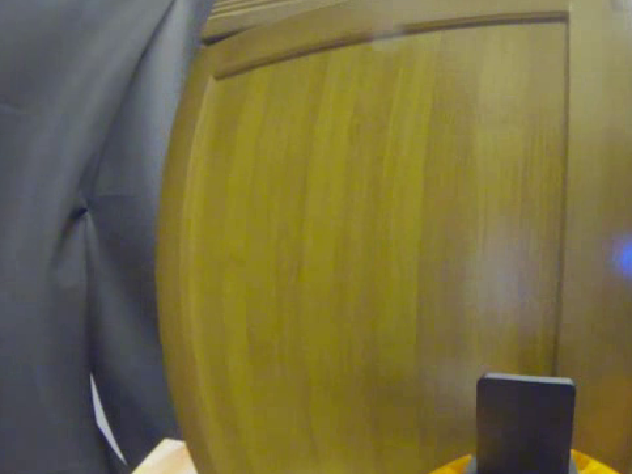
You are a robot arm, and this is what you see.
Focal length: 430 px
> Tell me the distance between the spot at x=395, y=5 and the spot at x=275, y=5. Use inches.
2.1 in.
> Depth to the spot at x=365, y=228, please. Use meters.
0.126 m.
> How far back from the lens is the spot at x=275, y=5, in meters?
0.145 m.
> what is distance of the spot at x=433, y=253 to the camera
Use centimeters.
11.5 cm.
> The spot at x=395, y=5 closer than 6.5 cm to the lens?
No.
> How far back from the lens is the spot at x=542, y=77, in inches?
4.0 in.
